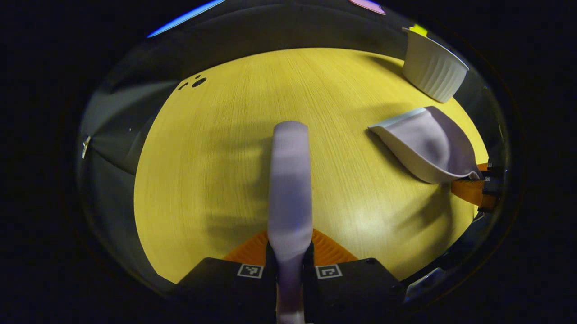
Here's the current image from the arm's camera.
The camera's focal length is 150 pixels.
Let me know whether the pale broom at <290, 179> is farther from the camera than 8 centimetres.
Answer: yep
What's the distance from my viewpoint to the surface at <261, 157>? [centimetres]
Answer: 20.1 centimetres
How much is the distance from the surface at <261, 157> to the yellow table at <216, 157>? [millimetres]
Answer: 77 millimetres
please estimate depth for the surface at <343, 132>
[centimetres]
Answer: 20.1 centimetres
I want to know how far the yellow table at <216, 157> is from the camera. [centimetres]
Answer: 21.0 centimetres
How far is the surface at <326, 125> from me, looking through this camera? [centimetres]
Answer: 21.0 centimetres
